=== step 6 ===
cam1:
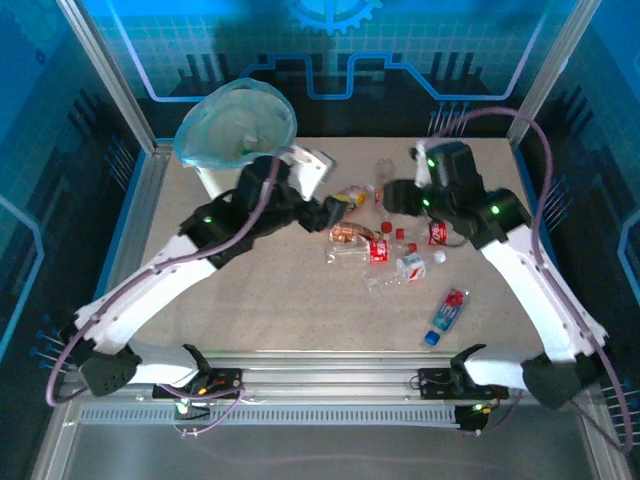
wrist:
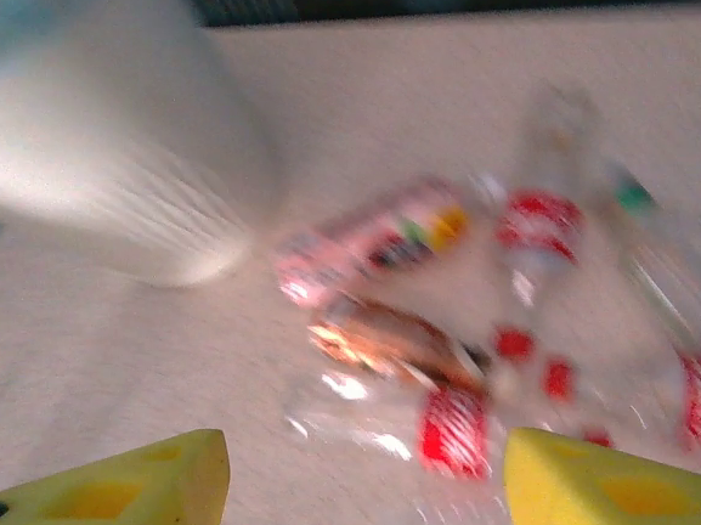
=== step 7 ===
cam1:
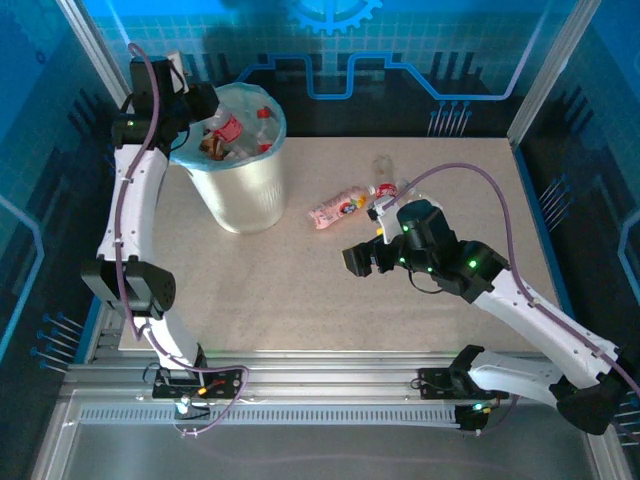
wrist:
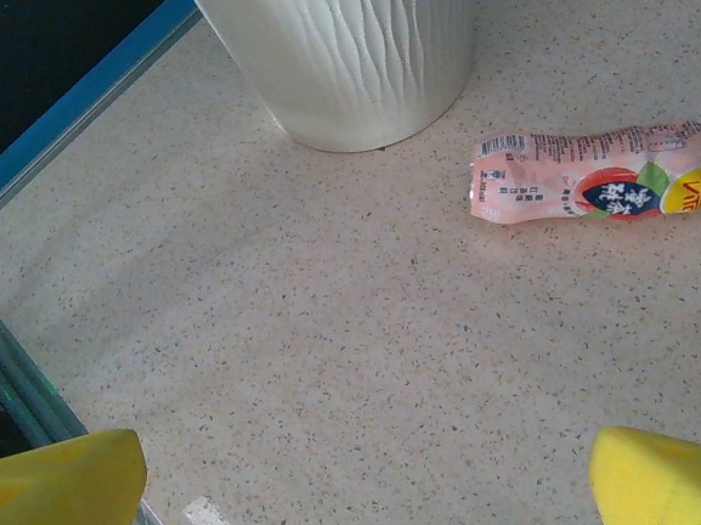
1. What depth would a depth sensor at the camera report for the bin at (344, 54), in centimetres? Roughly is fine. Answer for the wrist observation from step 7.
roughly 34 centimeters
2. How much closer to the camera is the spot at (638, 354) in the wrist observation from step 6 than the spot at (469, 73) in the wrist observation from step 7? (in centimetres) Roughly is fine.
11 centimeters
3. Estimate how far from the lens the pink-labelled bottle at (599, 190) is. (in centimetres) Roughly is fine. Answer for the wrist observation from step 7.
roughly 33 centimeters
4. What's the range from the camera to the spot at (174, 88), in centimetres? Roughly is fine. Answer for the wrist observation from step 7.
roughly 59 centimeters
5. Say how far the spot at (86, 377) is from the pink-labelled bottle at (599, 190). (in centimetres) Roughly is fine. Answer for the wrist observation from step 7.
roughly 45 centimeters
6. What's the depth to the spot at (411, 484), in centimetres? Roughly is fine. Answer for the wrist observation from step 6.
roughly 37 centimeters
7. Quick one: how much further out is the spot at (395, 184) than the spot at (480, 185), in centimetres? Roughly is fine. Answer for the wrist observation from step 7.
roughly 9 centimeters
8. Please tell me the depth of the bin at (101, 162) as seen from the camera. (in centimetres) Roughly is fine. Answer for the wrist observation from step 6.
roughly 32 centimeters
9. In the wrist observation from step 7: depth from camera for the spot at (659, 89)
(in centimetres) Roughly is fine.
roughly 41 centimeters
